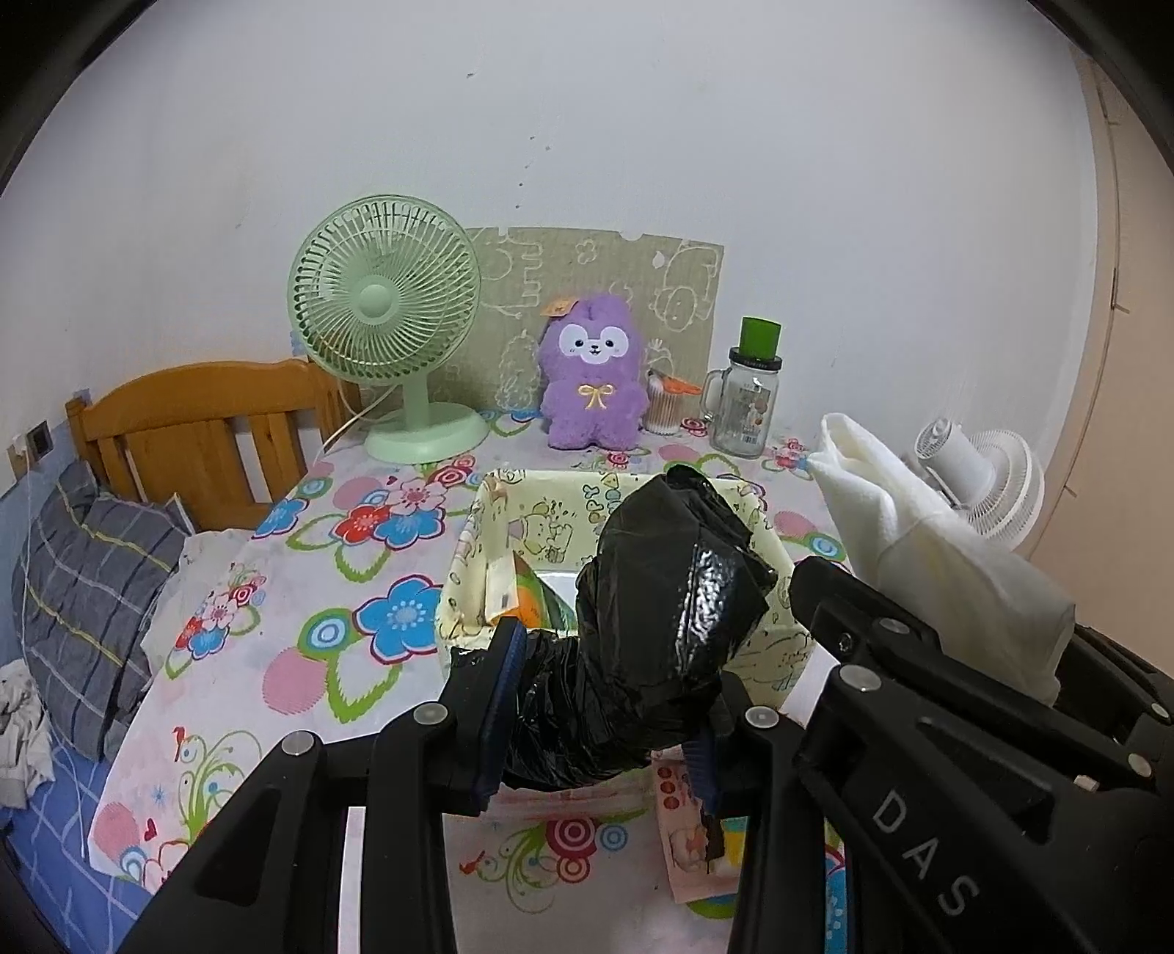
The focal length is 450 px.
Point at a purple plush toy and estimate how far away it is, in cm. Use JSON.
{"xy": [593, 349], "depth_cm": 55.1}
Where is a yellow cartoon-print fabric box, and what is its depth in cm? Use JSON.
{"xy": [540, 514], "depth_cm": 32.8}
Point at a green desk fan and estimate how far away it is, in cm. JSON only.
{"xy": [385, 282], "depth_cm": 36.7}
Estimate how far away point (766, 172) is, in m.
0.492
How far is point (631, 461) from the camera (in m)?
0.555
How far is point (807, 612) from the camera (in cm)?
11.1
